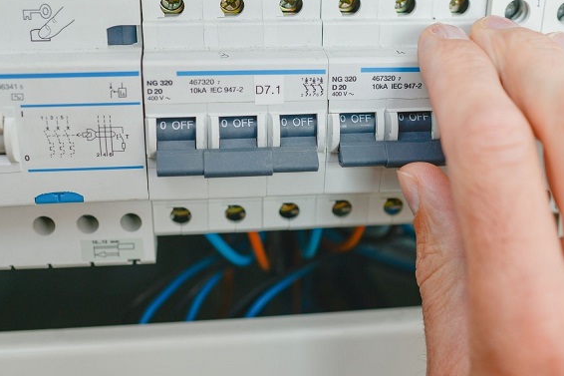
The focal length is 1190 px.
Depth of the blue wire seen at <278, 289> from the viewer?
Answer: Around 377 millimetres.
